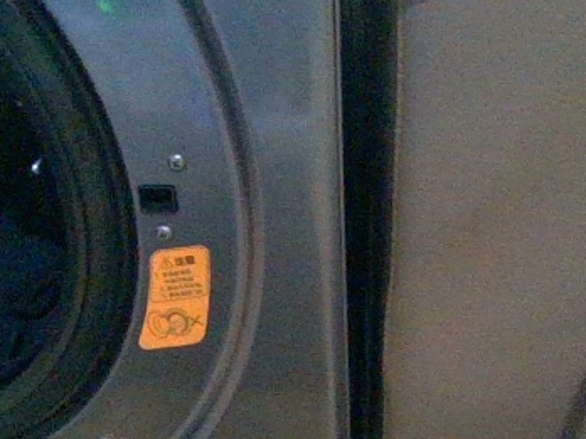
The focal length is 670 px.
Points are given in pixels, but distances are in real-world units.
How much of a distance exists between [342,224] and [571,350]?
15.8cm

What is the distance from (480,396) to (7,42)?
1.036 feet

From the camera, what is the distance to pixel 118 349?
37.5cm

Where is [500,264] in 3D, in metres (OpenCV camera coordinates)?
(0.113, 0.025, 0.360)

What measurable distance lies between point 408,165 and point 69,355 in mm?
217

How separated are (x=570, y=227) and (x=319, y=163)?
5.45 inches

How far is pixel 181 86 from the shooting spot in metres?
0.308

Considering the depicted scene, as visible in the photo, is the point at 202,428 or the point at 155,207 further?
the point at 202,428

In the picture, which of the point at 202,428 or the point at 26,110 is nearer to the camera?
the point at 26,110

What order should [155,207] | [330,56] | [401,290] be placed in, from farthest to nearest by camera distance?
[401,290], [155,207], [330,56]

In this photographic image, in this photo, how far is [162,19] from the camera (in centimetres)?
29.6

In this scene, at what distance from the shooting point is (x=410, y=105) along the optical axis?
33.0cm

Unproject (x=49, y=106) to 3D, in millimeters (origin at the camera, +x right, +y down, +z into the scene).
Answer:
(-111, -51, 321)

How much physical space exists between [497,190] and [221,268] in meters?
0.147

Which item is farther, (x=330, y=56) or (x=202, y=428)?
(x=202, y=428)

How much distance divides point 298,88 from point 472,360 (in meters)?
0.194

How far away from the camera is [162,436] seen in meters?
0.393

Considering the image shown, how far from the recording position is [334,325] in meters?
0.361

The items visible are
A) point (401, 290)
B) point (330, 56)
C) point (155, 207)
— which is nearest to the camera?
point (330, 56)

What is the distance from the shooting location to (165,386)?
1.244 ft

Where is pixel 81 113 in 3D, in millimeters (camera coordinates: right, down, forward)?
(-97, -48, 321)

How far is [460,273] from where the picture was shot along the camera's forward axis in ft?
1.197

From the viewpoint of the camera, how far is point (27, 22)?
11.95 inches
